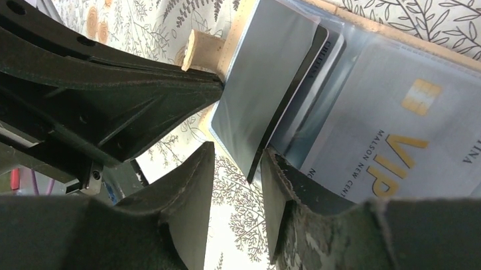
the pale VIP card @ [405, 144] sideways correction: Right: 6.1cm.
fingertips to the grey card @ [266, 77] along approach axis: 2.8cm.
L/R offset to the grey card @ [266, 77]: Right: 1.5cm.
